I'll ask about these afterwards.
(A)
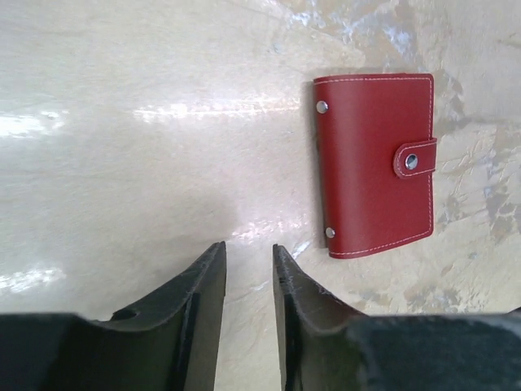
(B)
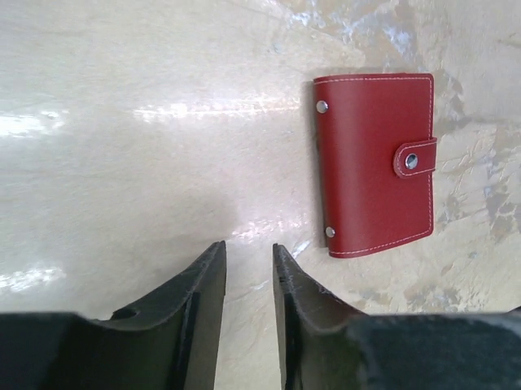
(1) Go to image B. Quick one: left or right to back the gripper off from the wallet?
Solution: left
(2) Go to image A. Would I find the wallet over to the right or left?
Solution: right
